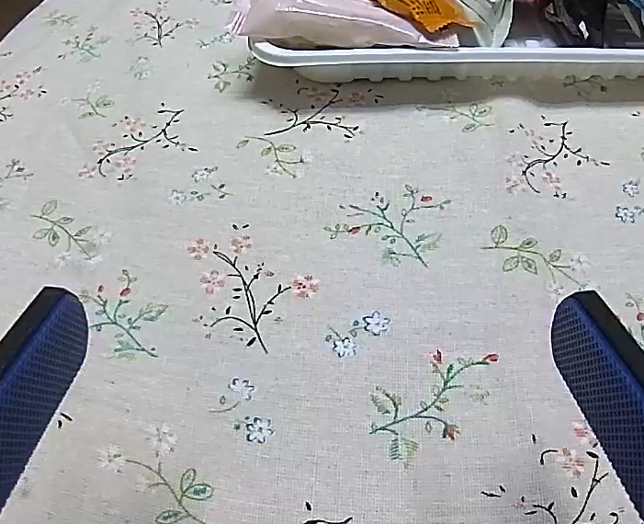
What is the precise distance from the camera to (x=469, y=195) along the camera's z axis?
0.739ft

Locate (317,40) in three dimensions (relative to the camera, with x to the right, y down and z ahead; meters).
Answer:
(-0.002, -0.108, 0.265)

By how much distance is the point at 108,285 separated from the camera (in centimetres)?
22.2

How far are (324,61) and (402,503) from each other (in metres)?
0.200

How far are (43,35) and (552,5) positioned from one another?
0.351m

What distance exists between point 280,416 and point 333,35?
0.593 feet

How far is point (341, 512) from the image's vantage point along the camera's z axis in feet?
0.537

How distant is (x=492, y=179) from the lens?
0.751 feet

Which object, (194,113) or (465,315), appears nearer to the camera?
(465,315)

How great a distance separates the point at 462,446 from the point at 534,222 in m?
0.094

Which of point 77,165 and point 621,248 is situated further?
point 77,165

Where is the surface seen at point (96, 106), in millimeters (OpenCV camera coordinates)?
(-127, -83, 293)

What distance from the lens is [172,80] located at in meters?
0.305

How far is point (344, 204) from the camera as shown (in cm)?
23.4

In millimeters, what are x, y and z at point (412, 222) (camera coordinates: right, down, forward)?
(35, -15, 220)

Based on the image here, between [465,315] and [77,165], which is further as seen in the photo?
[77,165]

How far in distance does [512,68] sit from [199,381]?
215mm

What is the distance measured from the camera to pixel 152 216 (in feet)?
0.800

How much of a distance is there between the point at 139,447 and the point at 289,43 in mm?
198

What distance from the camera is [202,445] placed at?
18.2 centimetres

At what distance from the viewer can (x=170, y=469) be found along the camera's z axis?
177 mm
